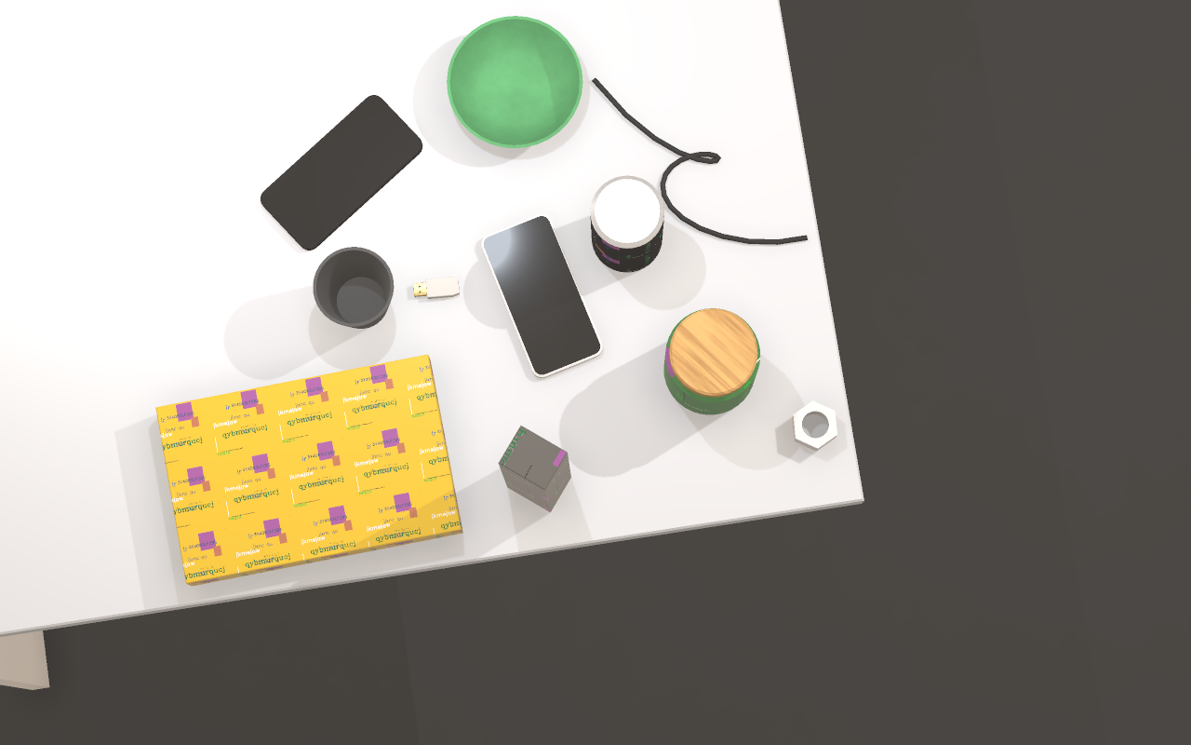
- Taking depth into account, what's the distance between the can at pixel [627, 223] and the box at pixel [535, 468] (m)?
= 0.25
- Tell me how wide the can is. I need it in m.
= 0.06
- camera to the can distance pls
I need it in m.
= 2.38
